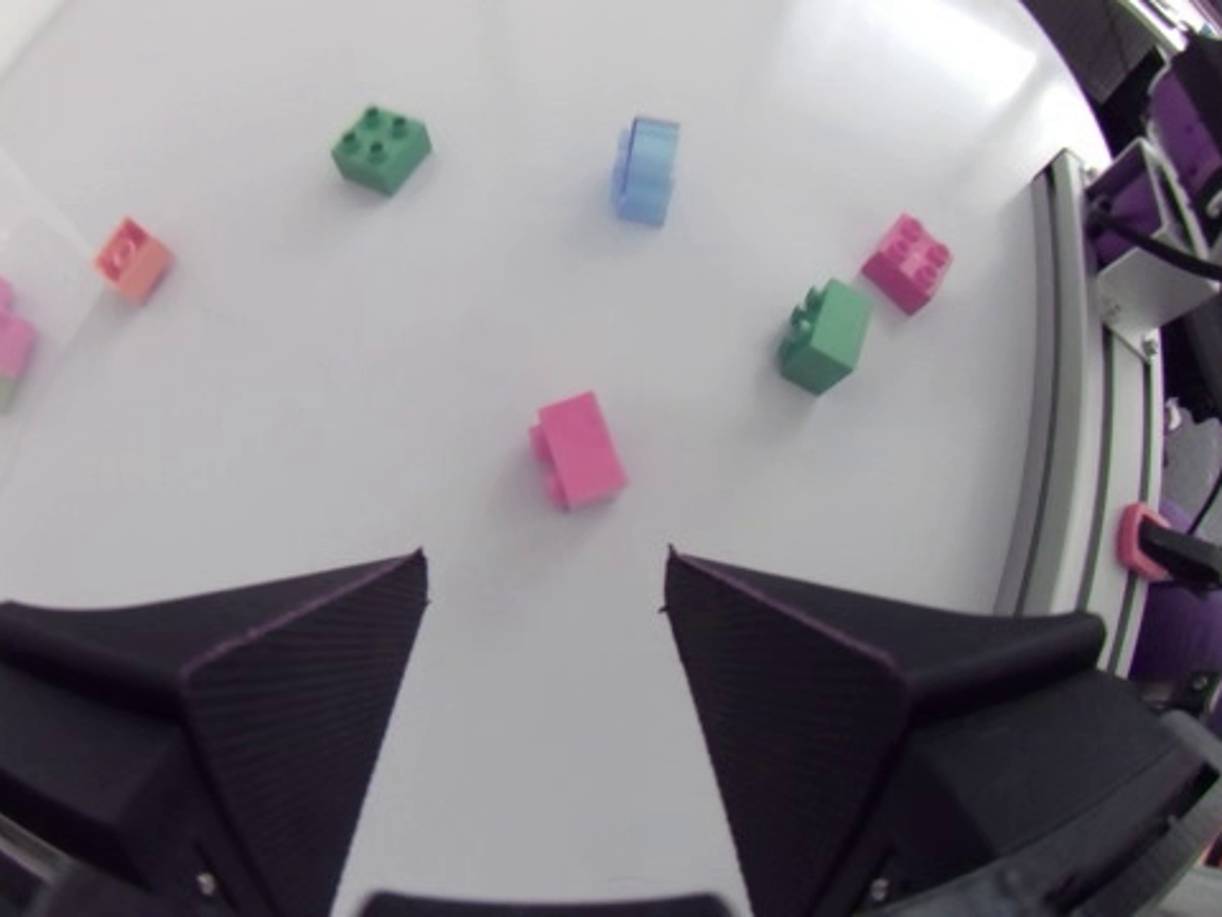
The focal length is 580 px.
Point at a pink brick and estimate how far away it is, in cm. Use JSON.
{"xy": [579, 447], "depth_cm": 17.6}
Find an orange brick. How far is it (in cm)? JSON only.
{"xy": [131, 255], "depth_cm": 21.4}
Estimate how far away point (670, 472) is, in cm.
20.4
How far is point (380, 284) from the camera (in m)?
0.226
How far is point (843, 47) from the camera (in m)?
0.262
